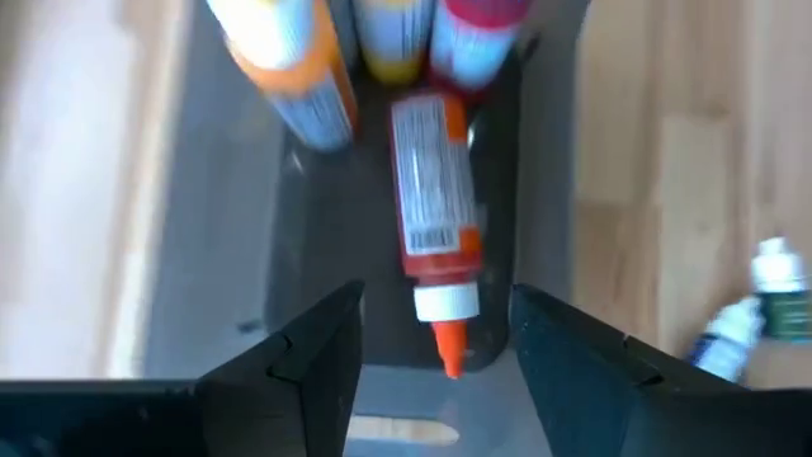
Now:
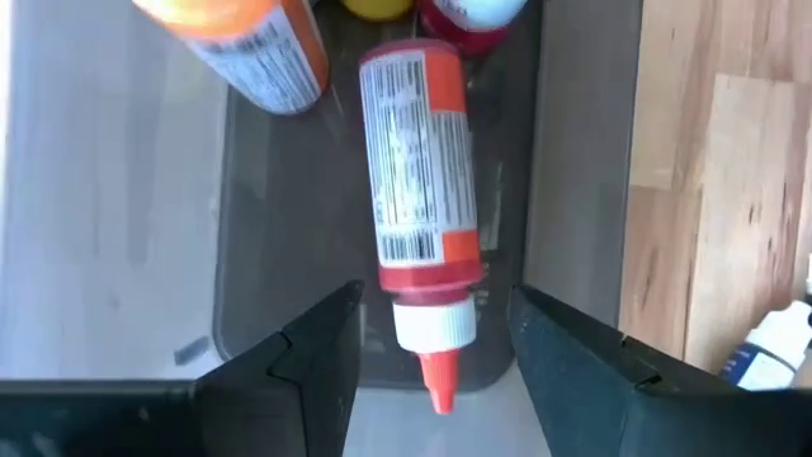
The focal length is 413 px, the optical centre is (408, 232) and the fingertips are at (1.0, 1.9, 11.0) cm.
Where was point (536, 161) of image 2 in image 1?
[523, 185]
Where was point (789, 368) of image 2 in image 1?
[743, 351]
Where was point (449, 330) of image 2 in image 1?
[459, 305]
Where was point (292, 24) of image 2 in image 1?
[337, 86]
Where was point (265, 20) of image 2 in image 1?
[321, 83]
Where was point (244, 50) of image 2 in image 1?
[306, 102]
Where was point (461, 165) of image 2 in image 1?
[469, 180]
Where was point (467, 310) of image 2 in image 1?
[472, 290]
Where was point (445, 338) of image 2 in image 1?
[455, 311]
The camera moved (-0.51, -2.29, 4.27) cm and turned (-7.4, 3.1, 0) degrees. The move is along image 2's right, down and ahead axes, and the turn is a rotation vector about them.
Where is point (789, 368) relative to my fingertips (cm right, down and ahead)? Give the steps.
In image 1: (743, 351)
Lens distortion: small
Without the rotation = (743, 351) rotated by (7.4, -3.1, 0) degrees = (699, 291)
Parallax in x = 699 − 789 = -90 px
Pixels from centre = 699 − 408 = 291 px
Depth = (focal length × move right − pixels from centre × move ahead) ÷ parallax = (413 × (-0.51) − 291 × 4.27) ÷ (-90) = (-210.63 − 1242.57) ÷ (-90) = -1453.2 ÷ (-90) = 16.1 cm
Right of the camera ≈ 15.1 cm
Down from the camera ≈ 5.4 cm
Offset = (right, down, depth) − fingertips = (15.1, 5.4, 16.1) − (1.0, 1.9, 11.0) = (14.1, 3.5, 5.1) cm
If I closed now, would that point be between the fingertips? no
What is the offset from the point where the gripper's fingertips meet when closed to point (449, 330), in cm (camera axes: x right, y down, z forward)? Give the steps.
In image 1: (459, 305)
Lens distortion: small
Without the rotation = (459, 305) rotated by (7.4, -3.1, 0) degrees = (436, 251)
Parallax in y = 251 − 330 = -79 px
Pixels from centre = 251 − 232 = 19 px
Depth = (focal length × move down − pixels from centre × move ahead) ÷ parallax = (413 × (-2.29) − 19 × 4.27) ÷ (-79) = (-945.77 − 81.13) ÷ (-79) = -1026.9 ÷ (-79) = 13.0 cm
Right of the camera = (x − centre x) × depth ÷ focal length = (449 − 408) × 13.0 ÷ 413 = 1.3 cm
Down from the camera = (y − centre y) × depth ÷ focal length = (330 − 232) × 13.0 ÷ 413 = 3.1 cm
Offset = (right, down, depth) − fingertips = (1.3, 3.1, 13.0) − (1.0, 1.9, 11.0) = (0.3, 1.2, 2.0) cm
If I closed now, would that point be between the fingertips? no
